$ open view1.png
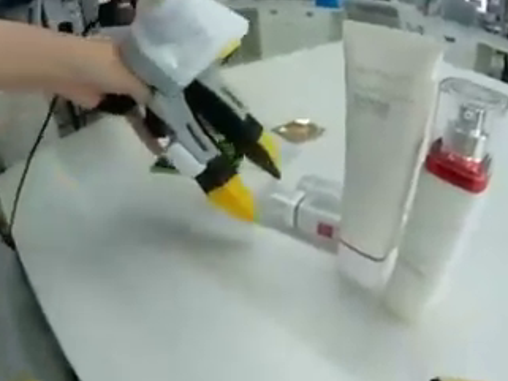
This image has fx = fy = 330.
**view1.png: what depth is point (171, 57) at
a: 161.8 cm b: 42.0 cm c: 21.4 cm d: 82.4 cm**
c

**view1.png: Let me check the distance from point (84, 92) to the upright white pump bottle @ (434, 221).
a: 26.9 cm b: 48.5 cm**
a

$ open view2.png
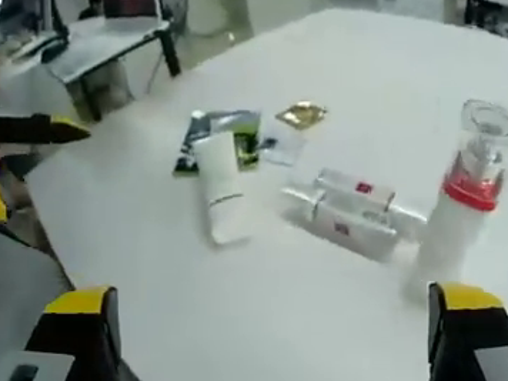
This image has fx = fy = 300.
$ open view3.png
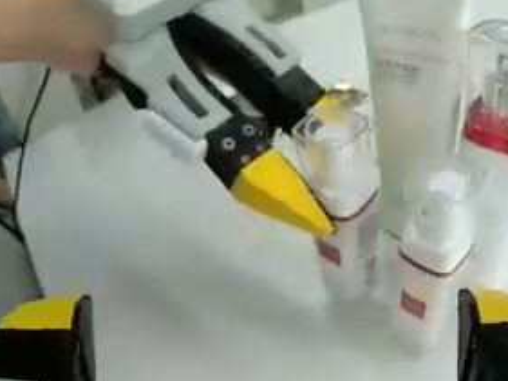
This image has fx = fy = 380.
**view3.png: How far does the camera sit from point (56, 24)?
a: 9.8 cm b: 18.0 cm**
b

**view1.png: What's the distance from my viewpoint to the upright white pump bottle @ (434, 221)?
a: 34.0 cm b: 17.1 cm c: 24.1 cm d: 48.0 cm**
b

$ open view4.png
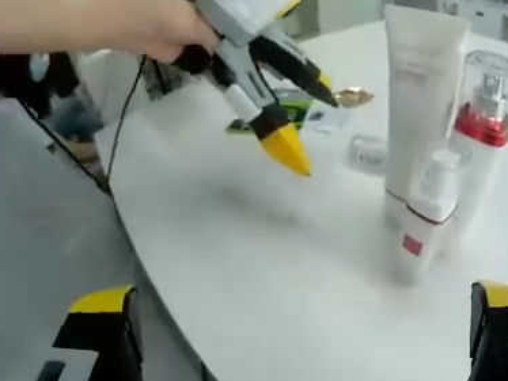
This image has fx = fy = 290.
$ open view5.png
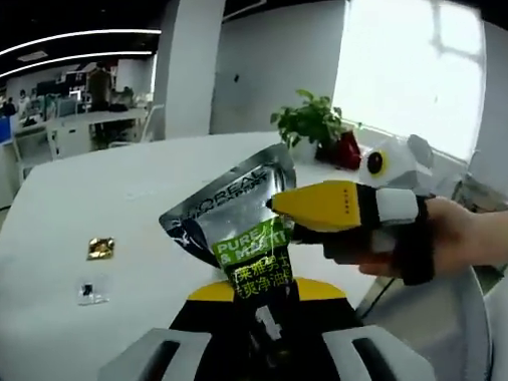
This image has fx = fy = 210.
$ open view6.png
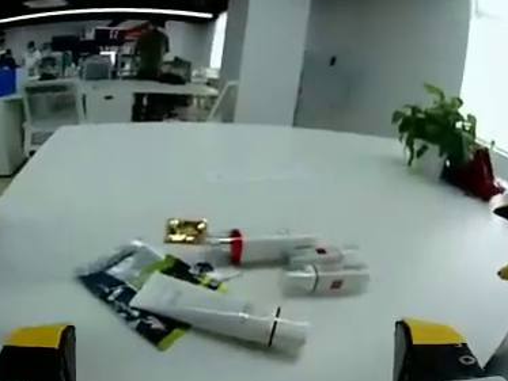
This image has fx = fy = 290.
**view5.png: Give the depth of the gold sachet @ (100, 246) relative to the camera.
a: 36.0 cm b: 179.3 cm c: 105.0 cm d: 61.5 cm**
a

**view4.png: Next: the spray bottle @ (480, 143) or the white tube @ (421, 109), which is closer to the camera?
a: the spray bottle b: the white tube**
a

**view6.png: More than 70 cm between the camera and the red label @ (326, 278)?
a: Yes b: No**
b

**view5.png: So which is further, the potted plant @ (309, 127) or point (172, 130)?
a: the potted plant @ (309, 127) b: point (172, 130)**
b

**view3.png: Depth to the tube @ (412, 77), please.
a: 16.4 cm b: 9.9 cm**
a

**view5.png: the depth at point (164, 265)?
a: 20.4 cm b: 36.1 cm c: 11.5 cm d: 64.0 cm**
b

